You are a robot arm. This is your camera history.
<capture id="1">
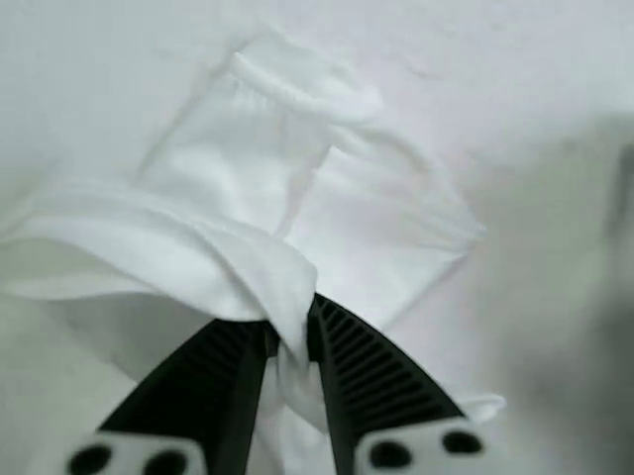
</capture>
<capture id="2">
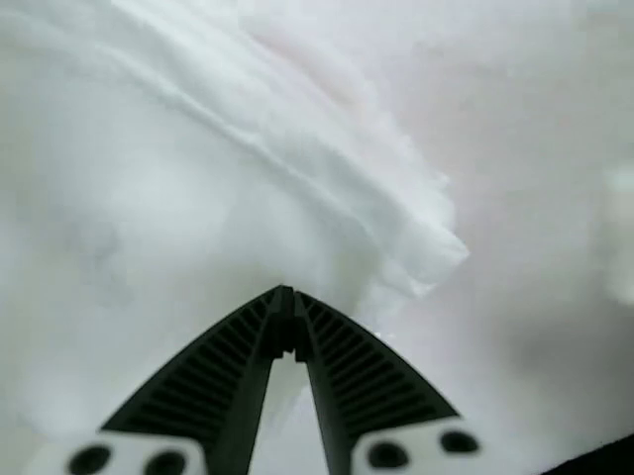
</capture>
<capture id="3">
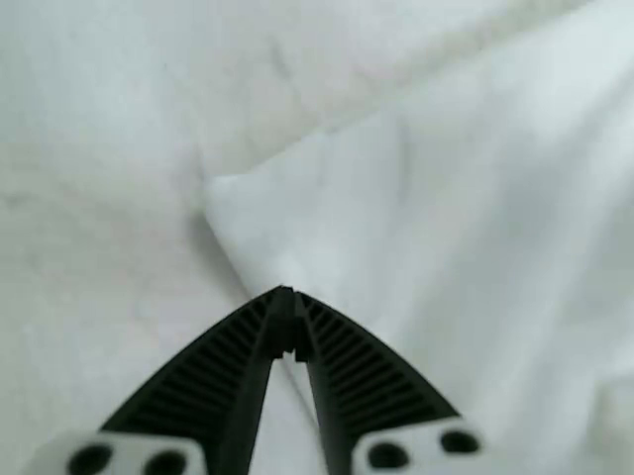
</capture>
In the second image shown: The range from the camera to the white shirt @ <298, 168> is 13.1 centimetres.
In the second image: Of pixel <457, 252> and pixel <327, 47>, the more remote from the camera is pixel <457, 252>.
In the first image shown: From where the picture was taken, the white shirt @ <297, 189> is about 21.2 centimetres away.
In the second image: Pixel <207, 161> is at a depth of 13.4 centimetres.
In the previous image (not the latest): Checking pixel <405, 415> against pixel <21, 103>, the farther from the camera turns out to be pixel <21, 103>.
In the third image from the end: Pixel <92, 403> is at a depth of 24.1 centimetres.
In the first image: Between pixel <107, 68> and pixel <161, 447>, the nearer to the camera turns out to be pixel <161, 447>.
